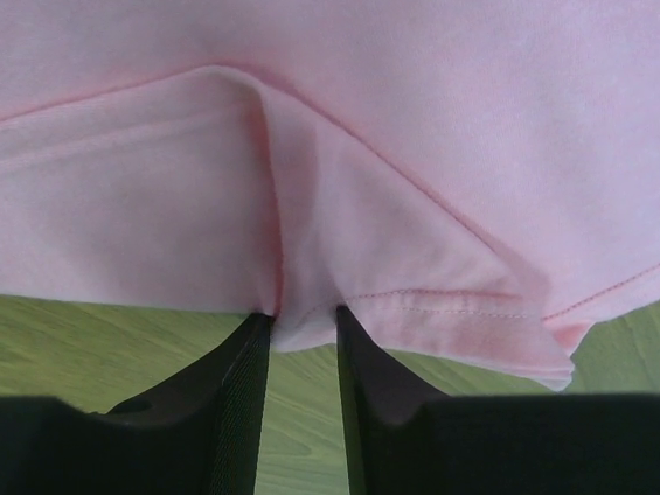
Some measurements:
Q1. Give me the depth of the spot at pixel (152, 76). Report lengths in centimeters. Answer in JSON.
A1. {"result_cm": 8.9}

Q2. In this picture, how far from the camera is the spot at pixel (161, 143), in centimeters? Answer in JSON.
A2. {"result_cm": 10.0}

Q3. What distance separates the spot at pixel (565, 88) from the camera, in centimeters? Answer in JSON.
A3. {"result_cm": 11.4}

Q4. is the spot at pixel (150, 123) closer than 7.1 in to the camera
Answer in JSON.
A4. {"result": true}

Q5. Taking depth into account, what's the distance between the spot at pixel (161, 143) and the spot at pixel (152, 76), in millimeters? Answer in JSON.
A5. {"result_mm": 15}

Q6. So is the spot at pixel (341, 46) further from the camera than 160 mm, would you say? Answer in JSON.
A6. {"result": false}

